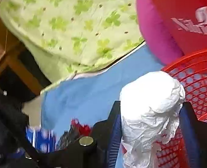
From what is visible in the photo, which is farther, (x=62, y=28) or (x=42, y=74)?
(x=42, y=74)

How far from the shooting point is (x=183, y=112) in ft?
0.34

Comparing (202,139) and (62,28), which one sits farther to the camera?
(62,28)

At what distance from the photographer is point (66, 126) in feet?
2.48

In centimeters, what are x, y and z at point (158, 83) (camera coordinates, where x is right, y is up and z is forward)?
(3.4, 0.0, 11.1)

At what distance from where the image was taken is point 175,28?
0.31 meters

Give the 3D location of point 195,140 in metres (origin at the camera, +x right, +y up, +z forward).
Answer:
(0.041, -0.028, 0.076)

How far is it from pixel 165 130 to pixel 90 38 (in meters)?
0.98

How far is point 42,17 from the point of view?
1105mm

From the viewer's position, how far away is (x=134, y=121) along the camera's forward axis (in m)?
0.11

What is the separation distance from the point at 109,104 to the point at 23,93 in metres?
0.87

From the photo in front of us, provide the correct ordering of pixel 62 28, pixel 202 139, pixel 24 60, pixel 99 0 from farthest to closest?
pixel 24 60 → pixel 62 28 → pixel 99 0 → pixel 202 139

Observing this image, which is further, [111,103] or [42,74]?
[42,74]

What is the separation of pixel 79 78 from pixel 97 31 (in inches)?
12.21

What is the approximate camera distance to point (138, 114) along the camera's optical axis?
0.11 m

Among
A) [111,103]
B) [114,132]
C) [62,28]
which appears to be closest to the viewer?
[114,132]

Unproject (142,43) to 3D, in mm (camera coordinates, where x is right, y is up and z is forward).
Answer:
(196, 204, 894)

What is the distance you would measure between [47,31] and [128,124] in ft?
3.72

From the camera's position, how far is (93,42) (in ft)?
3.38

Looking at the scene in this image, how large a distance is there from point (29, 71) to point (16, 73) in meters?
0.10

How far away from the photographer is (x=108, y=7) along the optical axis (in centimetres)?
99.6

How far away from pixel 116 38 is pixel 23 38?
689 millimetres

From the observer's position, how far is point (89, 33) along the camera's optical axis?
106.2 centimetres
